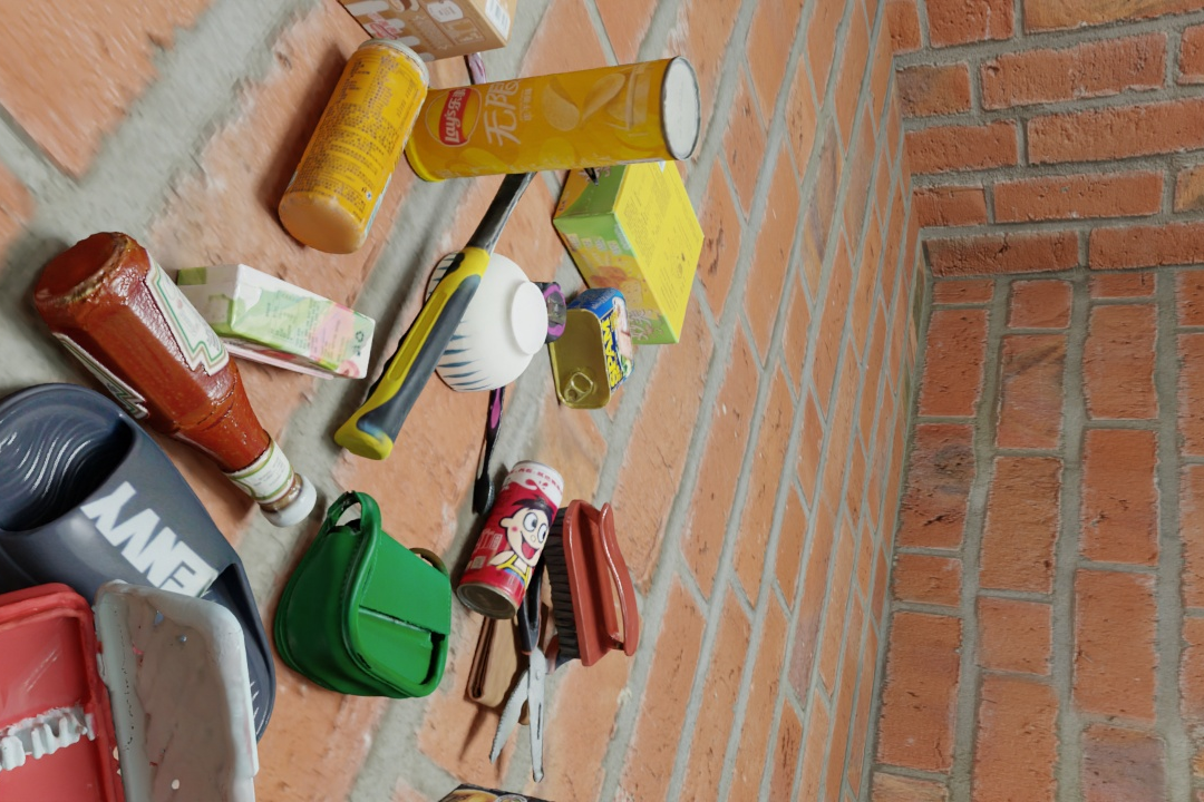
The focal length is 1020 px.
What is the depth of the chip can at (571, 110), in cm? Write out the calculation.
Edge pixels: (410, 133), (700, 107)
Real span across the view ≈ 21.1 cm
Span in the image = √((700 - 410)² + (133 - 107)²) = 291 px
Depth = focal length · real span / span in the image = 1020 · 21.1 / 291 = 74.0 cm
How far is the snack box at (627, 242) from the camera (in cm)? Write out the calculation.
Edge pixels: (637, 163), (638, 345)
Real span across the view ≈ 19.1 cm
Span in the image = √((638 - 637)² + (345 - 163)²) = 182 px
Depth = focal length · real span / span in the image = 1020 · 19.1 / 182 = 107.0 cm
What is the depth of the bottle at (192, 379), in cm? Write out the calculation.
Edge pixels: (60, 254), (311, 513)
Real span across the view ≈ 19.8 cm
Span in the image = √((311 - 60)² + (513 - 254)²) = 361 px
Depth = focal length · real span / span in the image = 1020 · 19.8 / 361 = 55.9 cm
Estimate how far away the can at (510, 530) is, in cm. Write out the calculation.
Edge pixels: (545, 464), (480, 614)
Real span across the view ≈ 13.9 cm
Span in the image = √((545 - 480)² + (614 - 464)²) = 163 px
Depth = focal length · real span / span in the image = 1020 · 13.9 / 163 = 87.0 cm
